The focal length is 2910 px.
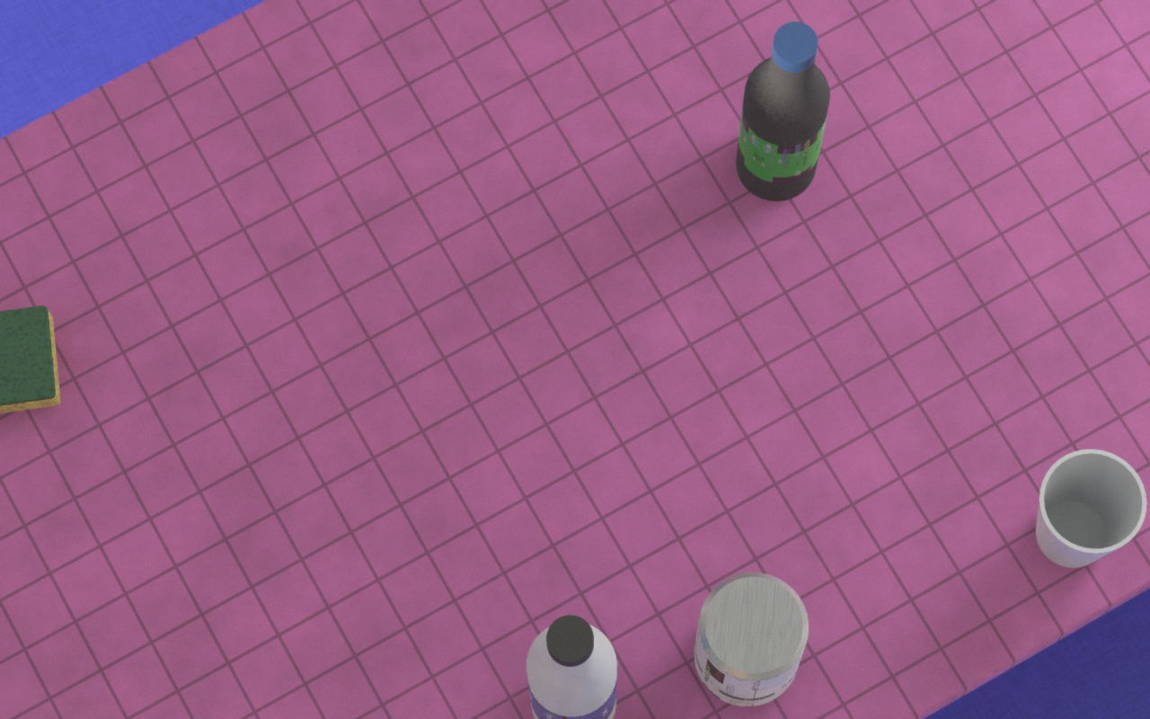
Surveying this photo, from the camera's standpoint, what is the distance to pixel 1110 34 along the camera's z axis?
2.193 metres

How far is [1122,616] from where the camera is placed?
2774 mm

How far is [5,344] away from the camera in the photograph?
6.904 feet

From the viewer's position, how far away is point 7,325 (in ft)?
6.917

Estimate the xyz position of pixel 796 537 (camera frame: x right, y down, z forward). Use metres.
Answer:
(0.159, 0.127, 2.084)

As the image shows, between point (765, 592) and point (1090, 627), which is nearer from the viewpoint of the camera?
point (765, 592)

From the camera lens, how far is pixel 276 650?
2.064 meters

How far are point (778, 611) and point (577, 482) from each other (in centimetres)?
21.1

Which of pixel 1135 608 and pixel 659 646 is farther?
pixel 1135 608

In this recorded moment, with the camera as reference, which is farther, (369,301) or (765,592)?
(369,301)

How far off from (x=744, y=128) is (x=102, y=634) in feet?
1.904

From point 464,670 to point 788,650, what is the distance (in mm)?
248

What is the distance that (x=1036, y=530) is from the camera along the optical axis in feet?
6.804

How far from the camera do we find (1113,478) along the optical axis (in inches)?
79.71

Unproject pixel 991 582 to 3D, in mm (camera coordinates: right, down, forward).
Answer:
(297, 159, 2073)

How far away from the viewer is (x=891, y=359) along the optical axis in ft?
6.959

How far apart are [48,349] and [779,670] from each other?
22.89 inches
